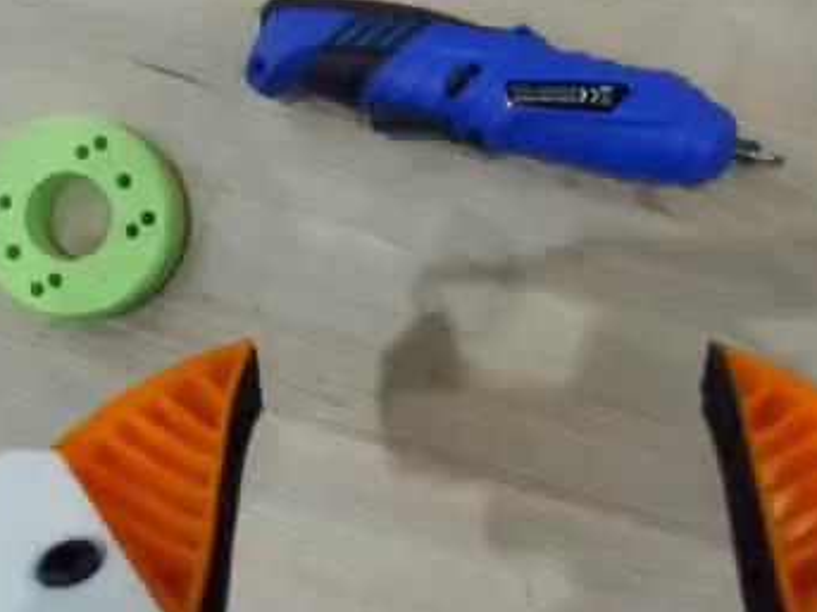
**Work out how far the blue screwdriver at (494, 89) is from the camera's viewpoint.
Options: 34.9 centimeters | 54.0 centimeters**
34.9 centimeters

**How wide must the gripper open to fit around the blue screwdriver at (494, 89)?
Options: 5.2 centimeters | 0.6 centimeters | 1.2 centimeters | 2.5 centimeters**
5.2 centimeters

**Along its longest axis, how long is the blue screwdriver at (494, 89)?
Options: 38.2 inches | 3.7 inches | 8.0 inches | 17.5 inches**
8.0 inches

